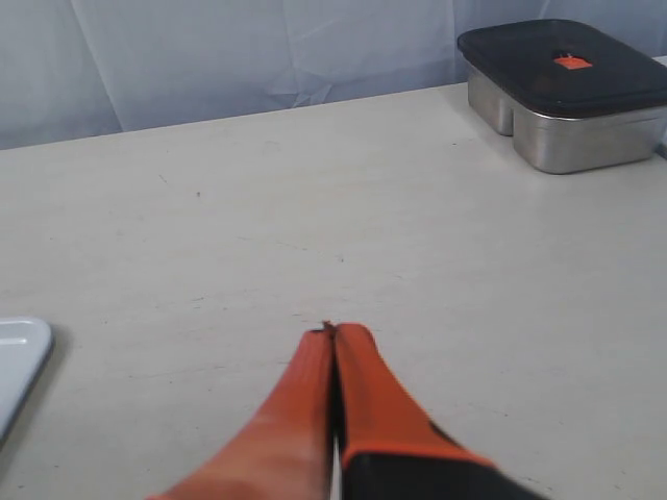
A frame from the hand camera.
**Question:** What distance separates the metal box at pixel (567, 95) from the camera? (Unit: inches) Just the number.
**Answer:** 17.9

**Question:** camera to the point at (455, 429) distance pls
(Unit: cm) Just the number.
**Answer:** 29.1

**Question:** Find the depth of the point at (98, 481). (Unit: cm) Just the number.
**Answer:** 28.7

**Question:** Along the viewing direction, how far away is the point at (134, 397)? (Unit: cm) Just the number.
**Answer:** 32.9

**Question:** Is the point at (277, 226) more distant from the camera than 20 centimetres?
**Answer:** Yes

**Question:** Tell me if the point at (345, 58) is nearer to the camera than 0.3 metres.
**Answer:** No

